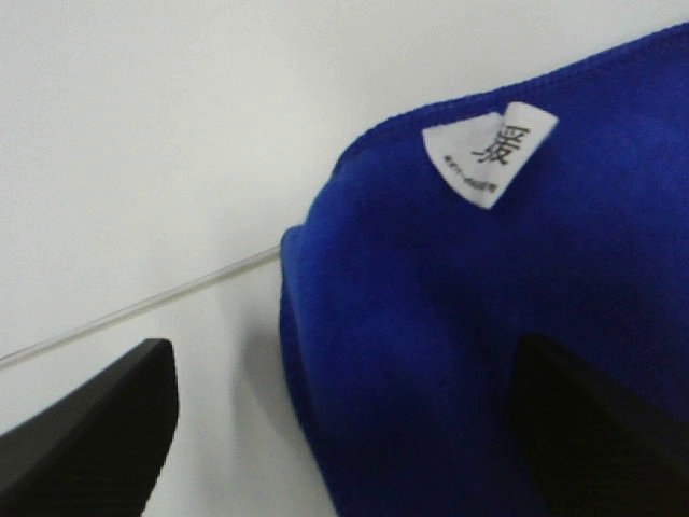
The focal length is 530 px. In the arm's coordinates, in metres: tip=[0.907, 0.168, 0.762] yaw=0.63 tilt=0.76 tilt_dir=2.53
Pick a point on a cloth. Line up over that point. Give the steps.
Cloth: at (452, 345)
Going straight down, the gripper lands at: (356, 379)
Error right in the picture ≈ 0.024 m
Error up in the picture ≈ 0.009 m
Picture right, in the arm's axes = (cos(yaw), sin(yaw)) = (cos(0.63), sin(0.63)) = (0.808, 0.589)
Picture up, in the arm's axes = (-sin(yaw), cos(yaw)) = (-0.589, 0.808)
Move = error right × picture right + error up × picture up = 0.024 × (0.808, 0.589) + 0.009 × (-0.589, 0.808) = (0.014, 0.021) m
New position = tip + move = (0.907, 0.168) + (0.014, 0.021) = (0.921, 0.189) m
Distance to move = √(0.014² + 0.021²) = 0.025 m
Lined up to begin with (within 0.02 m)? 0.025 ≥ 0.02, so no
